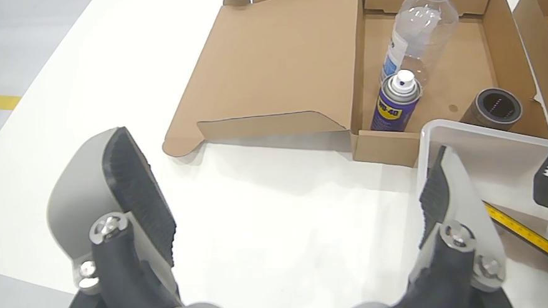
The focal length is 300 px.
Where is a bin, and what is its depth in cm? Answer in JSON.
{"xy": [453, 130], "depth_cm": 29.8}
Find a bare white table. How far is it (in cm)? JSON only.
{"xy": [281, 186], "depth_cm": 38.4}
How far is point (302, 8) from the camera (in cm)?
49.9
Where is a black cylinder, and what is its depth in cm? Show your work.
Position in the image: (494, 105)
Endpoints: (471, 102), (521, 114)
Span in the image = √((521 - 471)² + (114 - 102)²) = 51 px
Physical span ≈ 5.4 cm
Distance = focal length × physical span / span in the image = 300 × 5.4 / 51 = 31.8 cm
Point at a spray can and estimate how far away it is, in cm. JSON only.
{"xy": [396, 101], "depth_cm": 31.9}
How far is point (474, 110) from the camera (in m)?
0.34
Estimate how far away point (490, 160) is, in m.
0.33
